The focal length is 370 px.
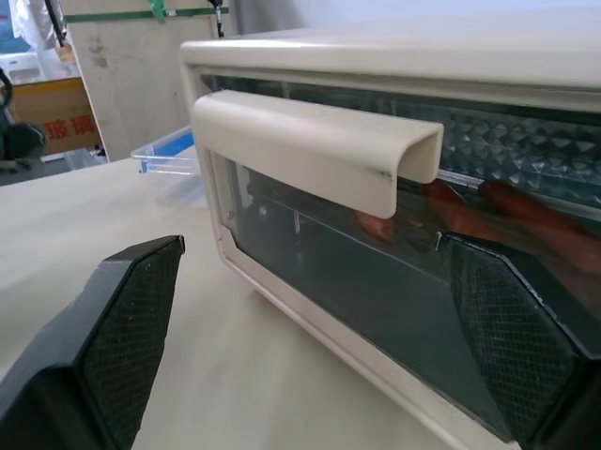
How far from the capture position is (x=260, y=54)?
0.18 metres

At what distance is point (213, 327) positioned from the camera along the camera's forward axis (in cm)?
31.4

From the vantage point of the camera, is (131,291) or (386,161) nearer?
(131,291)

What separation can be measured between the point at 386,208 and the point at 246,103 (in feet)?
0.30

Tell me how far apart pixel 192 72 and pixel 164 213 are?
298 mm

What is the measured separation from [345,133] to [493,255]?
6.6 cm

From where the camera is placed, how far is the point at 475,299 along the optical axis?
0.08 meters

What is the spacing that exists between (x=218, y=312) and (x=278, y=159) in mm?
210

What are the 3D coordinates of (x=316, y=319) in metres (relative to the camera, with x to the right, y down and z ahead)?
(0.013, 0.061, 0.241)

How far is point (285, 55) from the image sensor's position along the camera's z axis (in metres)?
0.17

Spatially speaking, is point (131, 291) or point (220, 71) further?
point (220, 71)

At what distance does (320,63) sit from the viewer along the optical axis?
16.0cm

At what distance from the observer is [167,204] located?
521mm

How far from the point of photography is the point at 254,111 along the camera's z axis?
0.17 metres

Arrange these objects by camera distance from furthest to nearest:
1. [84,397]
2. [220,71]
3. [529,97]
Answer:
[220,71]
[529,97]
[84,397]

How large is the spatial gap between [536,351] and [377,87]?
11.3 cm

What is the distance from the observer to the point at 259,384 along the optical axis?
261mm

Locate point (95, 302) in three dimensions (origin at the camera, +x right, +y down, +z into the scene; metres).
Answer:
(-0.036, 0.014, 0.065)

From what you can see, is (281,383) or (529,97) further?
(281,383)

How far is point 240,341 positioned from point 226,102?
193mm

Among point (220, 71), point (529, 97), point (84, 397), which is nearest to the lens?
point (84, 397)

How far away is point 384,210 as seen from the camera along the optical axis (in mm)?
123

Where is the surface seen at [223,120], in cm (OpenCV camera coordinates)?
(-3.6, -5.2, 18.2)
